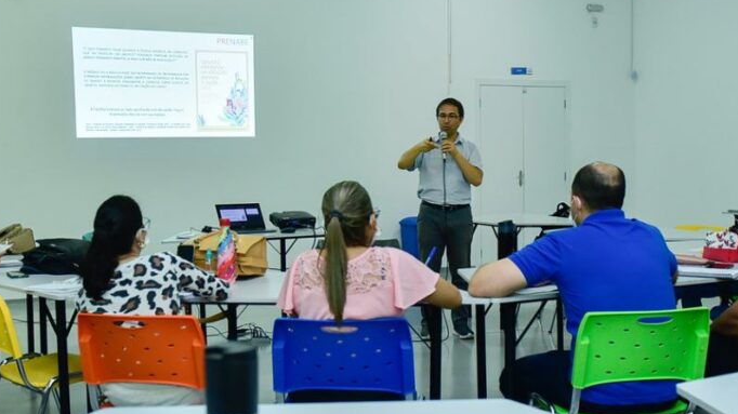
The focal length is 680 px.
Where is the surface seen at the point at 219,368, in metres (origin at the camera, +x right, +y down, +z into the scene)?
(-0.15, 0.16, 0.69)

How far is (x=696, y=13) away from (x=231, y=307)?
231 inches

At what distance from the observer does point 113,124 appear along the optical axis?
5.76 metres

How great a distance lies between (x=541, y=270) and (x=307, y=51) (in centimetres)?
469

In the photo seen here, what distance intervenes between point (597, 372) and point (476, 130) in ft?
17.3

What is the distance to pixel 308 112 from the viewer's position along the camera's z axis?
645 cm

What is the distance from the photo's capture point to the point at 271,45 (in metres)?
6.25

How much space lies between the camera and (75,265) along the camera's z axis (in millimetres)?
2979

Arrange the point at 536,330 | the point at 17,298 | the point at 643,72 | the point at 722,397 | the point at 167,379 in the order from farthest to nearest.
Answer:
the point at 643,72, the point at 17,298, the point at 536,330, the point at 167,379, the point at 722,397

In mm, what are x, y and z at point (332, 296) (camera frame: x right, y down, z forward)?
(-102, 251, 1905)

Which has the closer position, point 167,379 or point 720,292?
point 167,379

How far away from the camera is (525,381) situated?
2.33m

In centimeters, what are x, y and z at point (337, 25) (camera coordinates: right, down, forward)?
(-31, -174, 648)

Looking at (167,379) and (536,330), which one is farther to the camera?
(536,330)

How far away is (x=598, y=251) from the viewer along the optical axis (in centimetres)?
209

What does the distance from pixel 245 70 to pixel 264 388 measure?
349cm

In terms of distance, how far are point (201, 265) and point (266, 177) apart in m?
3.45

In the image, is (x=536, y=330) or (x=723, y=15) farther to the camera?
(x=723, y=15)

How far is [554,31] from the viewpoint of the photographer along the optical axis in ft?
23.9

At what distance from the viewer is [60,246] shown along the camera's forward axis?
9.88 ft

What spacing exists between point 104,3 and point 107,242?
4.20m

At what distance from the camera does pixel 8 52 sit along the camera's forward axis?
5497 mm

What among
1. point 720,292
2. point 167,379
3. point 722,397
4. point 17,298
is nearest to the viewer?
point 722,397
